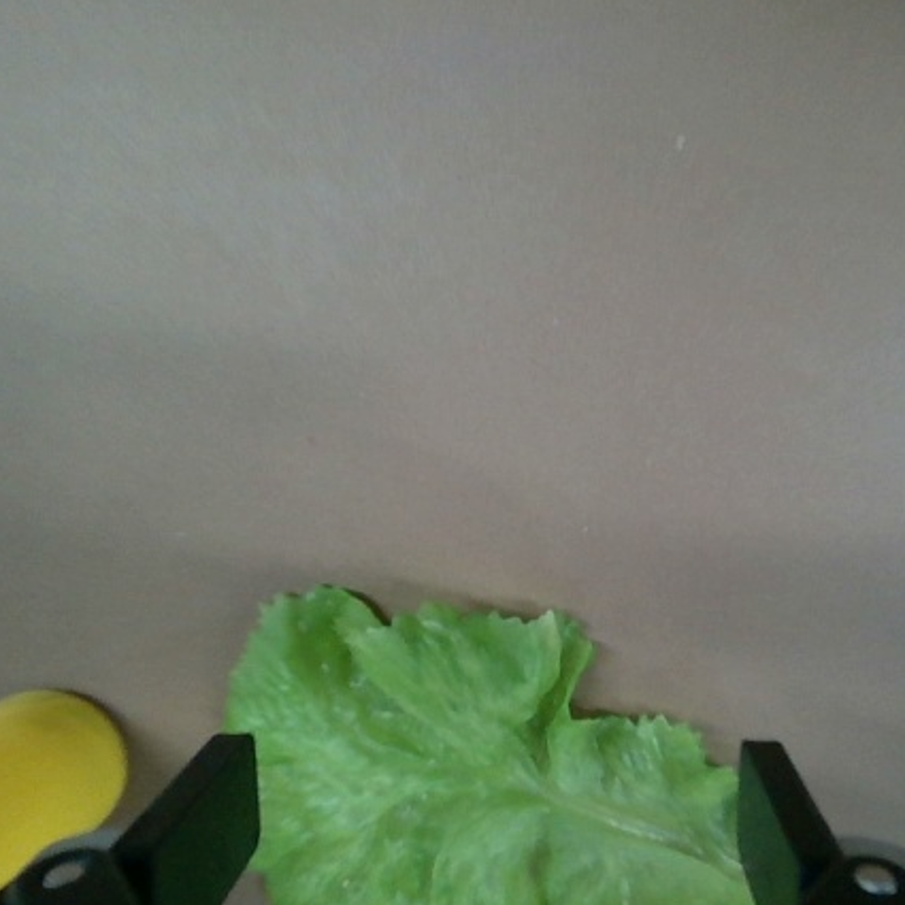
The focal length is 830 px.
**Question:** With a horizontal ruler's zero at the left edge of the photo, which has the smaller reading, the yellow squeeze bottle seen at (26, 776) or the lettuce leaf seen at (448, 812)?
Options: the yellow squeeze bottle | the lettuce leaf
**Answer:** the yellow squeeze bottle

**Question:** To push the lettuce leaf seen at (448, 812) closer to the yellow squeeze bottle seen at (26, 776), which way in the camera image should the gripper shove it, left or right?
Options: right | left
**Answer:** left

